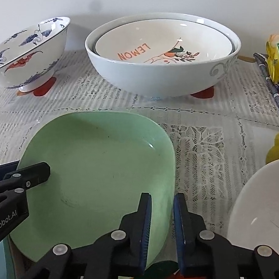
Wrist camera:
Question: Is distance camera to the large white bowl near (159, 74) smaller than 80 millimeters?
Answer: No

Question: I want to know how far the smaller bowl lettered LEMON near (159, 47) is from the camera.
Answer: About 281 millimeters.

Question: Determine the additional camera distance of the point at (154, 242) over the point at (145, 212).
Answer: Estimated 32 millimeters.

Question: So how far away from us is the red bat near (25, 60) in this picture?
Answer: The camera is 203 millimeters from the red bat near (25, 60).

Question: From this vantage point, how far off is the point at (212, 62)?
Answer: Close to 152 millimeters.

Question: How far off is the point at (124, 263) from whoever took this picture?
Answer: Close to 62 millimeters.

Question: Please tell me whether the point at (233, 80) or the point at (278, 124) is farther from the camera.
Answer: The farther one is the point at (233, 80).

Question: What is the distance between the camera and the point at (251, 2)?
Answer: Approximately 228 millimeters.

